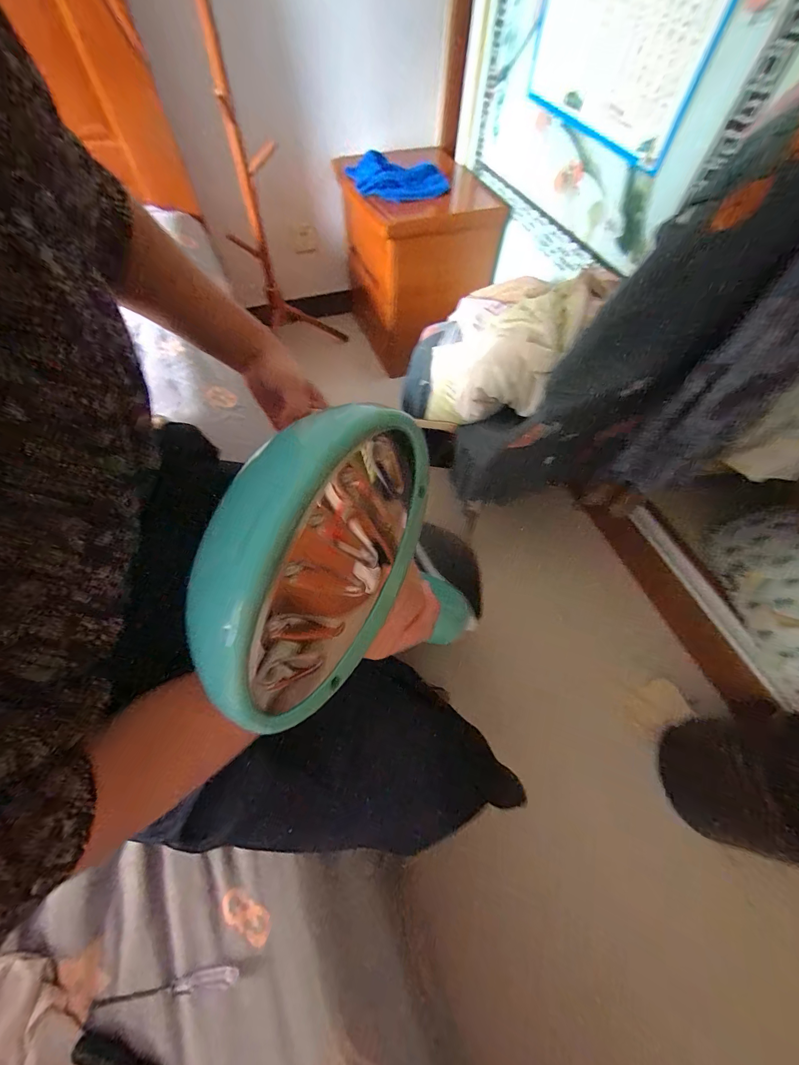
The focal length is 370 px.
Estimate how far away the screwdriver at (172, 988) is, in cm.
32.3
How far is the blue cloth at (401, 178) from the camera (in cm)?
107.3
